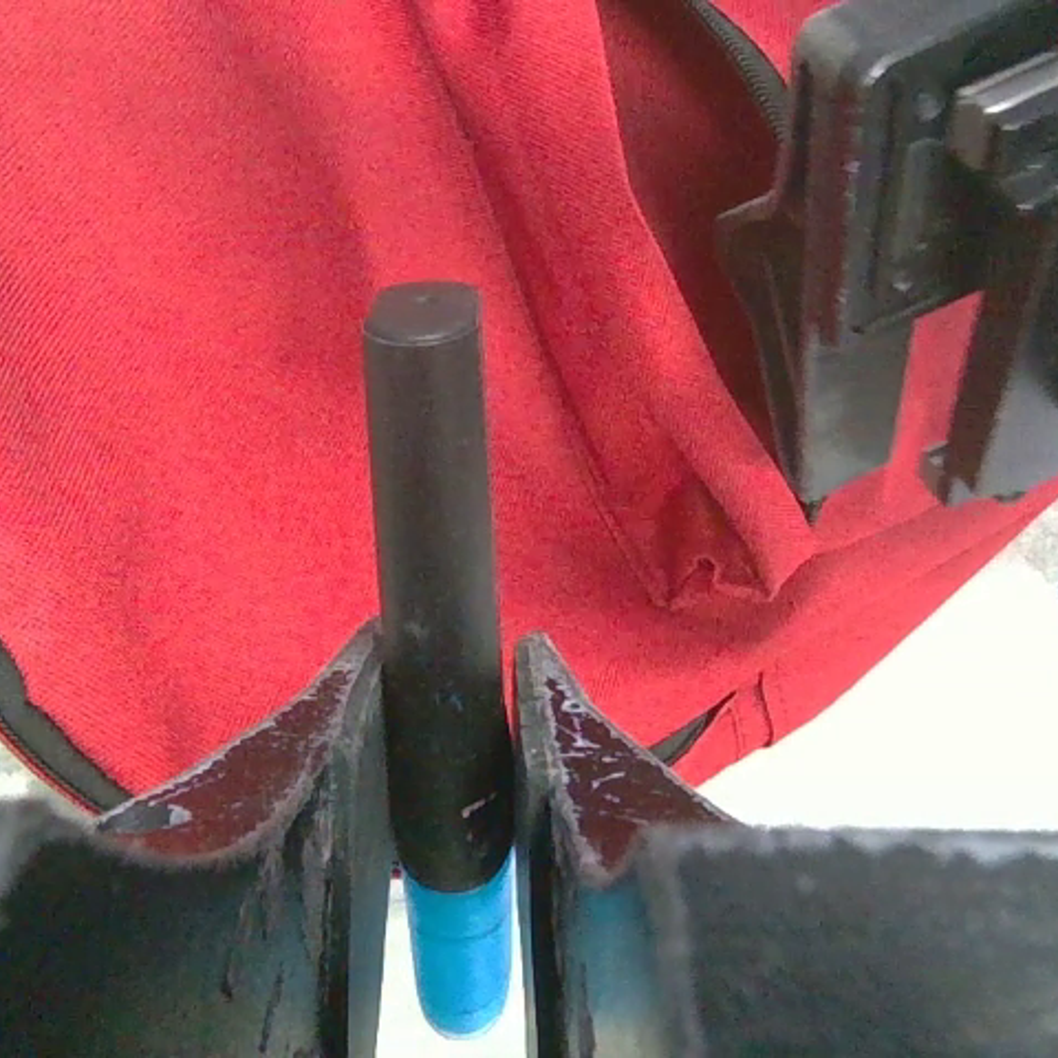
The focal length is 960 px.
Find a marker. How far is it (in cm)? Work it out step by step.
Position in the image: (426, 508)
Edges: (381, 665), (500, 656)
Apparent size = sqrt((500 - 381)^2 + (665 - 656)^2) = 119 px
True size ≈ 1.3 cm
Depth = focal length * true size / apparent size = 960 * 1.3 / 119 = 10.5 cm
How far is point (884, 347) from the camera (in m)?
0.168
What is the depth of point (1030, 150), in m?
0.117
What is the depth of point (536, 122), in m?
0.223
